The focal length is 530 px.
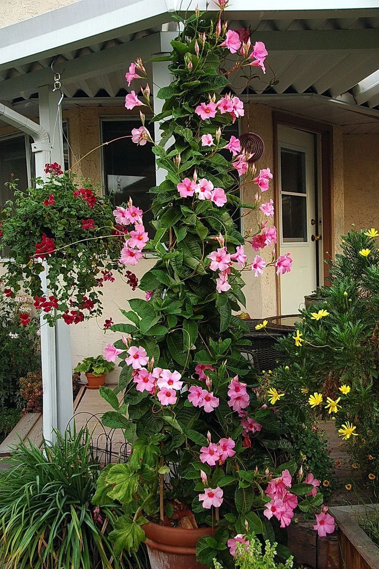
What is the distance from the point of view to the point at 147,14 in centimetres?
237

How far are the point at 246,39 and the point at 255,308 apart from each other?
290cm

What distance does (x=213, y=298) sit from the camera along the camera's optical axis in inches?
86.7

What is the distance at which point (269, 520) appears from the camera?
220 cm

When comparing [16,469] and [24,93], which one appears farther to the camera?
[24,93]

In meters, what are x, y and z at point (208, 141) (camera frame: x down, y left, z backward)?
(-0.59, -0.08, -2.19)

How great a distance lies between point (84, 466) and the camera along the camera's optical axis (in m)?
2.73

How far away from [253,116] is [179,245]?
316cm

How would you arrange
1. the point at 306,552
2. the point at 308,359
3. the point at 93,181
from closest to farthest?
the point at 308,359 < the point at 306,552 < the point at 93,181

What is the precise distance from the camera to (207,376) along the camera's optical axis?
212 centimetres

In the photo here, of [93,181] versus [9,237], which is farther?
[93,181]

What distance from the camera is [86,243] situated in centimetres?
277

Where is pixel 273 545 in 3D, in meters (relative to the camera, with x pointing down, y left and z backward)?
(1.05, -0.33, -2.11)

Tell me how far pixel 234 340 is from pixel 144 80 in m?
2.31

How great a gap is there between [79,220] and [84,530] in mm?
1511

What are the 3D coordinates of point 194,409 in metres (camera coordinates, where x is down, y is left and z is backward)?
(0.53, -0.02, -2.25)

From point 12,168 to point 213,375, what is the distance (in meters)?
4.35

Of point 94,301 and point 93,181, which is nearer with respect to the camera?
point 94,301

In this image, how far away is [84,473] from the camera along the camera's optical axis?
272 centimetres

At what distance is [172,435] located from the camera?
2.21 m

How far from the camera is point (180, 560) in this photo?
7.12 feet

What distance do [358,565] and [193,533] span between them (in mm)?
642

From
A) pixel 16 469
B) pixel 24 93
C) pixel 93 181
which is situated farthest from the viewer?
pixel 93 181
